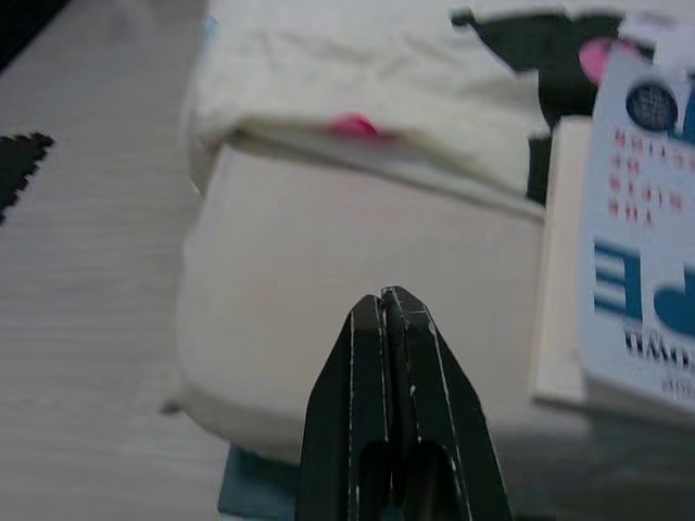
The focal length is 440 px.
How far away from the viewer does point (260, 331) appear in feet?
0.952

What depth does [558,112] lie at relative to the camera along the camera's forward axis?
1.012 ft

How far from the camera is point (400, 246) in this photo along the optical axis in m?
0.301

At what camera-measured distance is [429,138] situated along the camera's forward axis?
12.06 inches

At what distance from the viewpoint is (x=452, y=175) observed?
31.0 centimetres

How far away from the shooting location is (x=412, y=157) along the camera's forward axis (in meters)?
0.317

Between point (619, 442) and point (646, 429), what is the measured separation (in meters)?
0.015

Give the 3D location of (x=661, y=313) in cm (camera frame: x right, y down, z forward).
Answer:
(14.4, 2.3, 21.0)

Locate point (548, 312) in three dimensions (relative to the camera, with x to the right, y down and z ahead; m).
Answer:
(0.110, 0.028, 0.254)

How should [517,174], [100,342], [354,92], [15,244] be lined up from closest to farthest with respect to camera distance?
[517,174], [354,92], [100,342], [15,244]

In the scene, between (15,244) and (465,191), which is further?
(15,244)

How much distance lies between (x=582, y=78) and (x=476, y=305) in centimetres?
17.3

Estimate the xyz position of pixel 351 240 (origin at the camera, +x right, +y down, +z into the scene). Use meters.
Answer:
(-0.003, -0.016, 0.311)

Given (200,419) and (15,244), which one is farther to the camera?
(15,244)

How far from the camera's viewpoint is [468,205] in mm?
306

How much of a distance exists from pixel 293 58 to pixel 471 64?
143 millimetres

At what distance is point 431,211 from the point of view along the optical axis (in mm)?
310

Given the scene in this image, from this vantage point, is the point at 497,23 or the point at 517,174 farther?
the point at 497,23

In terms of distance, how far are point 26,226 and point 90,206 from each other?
0.147 m

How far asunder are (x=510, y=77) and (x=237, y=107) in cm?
21.1

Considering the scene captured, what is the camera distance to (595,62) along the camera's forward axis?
29.9 cm

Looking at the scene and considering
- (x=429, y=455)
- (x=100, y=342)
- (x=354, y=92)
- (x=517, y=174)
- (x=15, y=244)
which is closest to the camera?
(x=429, y=455)

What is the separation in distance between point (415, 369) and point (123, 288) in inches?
34.30
